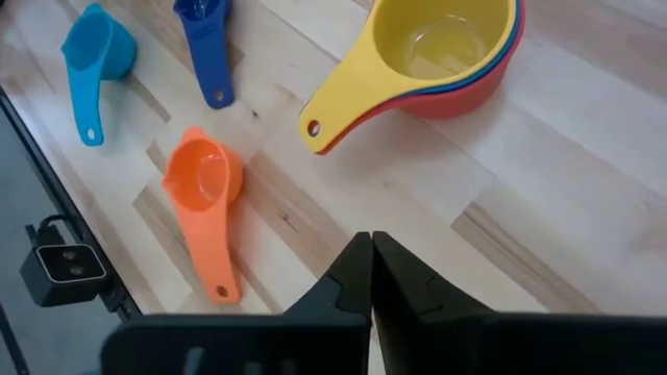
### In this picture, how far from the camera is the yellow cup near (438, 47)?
about 23.4 centimetres

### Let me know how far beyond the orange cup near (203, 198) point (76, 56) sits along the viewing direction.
about 6.1 centimetres

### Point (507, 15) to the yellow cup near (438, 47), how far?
about 6.8 centimetres

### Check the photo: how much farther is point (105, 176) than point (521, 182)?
about 13.6 centimetres

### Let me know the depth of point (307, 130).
about 21.1 centimetres

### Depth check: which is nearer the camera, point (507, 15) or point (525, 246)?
point (507, 15)

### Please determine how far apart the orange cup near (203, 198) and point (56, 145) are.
about 24.0 centimetres

